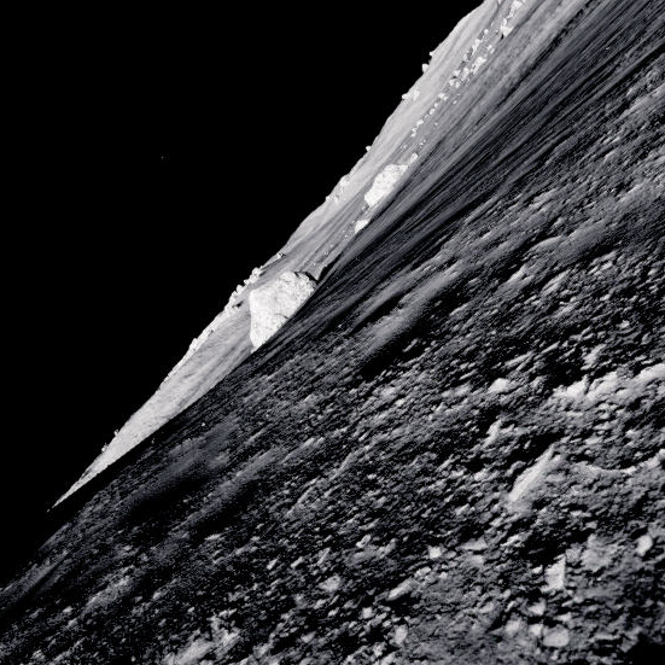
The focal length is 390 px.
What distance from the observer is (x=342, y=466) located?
5.96ft

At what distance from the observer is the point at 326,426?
233cm

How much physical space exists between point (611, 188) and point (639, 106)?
1.34 meters

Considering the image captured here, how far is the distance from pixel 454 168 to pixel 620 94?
10.9 m

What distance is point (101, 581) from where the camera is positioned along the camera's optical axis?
2627 millimetres

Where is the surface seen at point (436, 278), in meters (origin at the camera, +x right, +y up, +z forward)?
(0.83, 0.43, 3.03)

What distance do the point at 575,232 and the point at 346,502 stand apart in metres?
1.72

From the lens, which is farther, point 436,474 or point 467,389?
point 467,389

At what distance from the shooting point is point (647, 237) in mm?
1440

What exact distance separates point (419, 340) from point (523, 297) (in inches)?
26.6

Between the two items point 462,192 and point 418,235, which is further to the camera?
point 462,192

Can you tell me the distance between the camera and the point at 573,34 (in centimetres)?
1721

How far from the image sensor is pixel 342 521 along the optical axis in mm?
1453

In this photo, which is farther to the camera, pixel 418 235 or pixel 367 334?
pixel 418 235

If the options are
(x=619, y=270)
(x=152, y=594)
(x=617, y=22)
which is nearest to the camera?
(x=619, y=270)

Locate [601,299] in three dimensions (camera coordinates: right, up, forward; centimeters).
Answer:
(99, 12, 136)

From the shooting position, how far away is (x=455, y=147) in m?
23.2

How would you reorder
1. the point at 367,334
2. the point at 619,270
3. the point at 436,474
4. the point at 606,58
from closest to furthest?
the point at 436,474 → the point at 619,270 → the point at 367,334 → the point at 606,58

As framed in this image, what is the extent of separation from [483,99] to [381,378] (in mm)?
39280

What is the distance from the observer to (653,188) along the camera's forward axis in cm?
168

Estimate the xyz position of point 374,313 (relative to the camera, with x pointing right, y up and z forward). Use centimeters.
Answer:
(40, 18, 358)

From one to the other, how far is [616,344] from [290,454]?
181 centimetres

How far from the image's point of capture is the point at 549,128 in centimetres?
511
